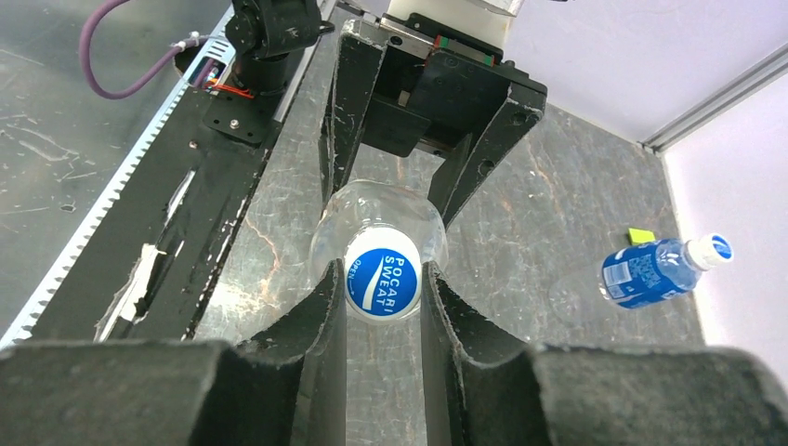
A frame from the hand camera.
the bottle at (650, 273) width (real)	6.5 centimetres
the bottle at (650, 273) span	21.5 centimetres
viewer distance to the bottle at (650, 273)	40.8 centimetres
